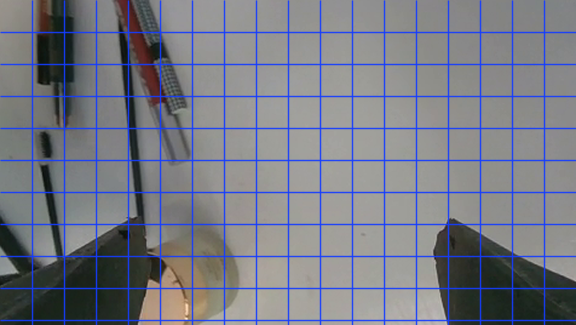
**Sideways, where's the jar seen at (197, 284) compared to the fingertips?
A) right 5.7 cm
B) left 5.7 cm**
B)

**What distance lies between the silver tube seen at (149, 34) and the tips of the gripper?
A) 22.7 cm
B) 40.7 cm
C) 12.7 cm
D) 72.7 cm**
A)

